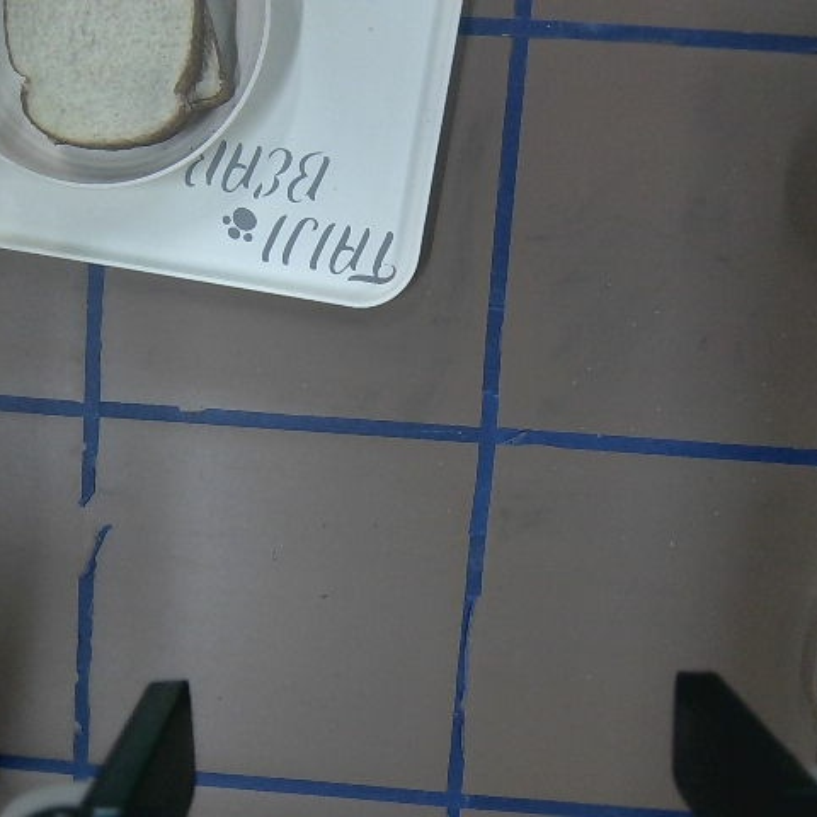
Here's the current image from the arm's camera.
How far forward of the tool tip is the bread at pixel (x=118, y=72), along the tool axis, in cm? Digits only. 31.2
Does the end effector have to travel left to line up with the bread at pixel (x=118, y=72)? Yes.
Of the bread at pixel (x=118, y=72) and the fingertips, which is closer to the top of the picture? The bread at pixel (x=118, y=72).
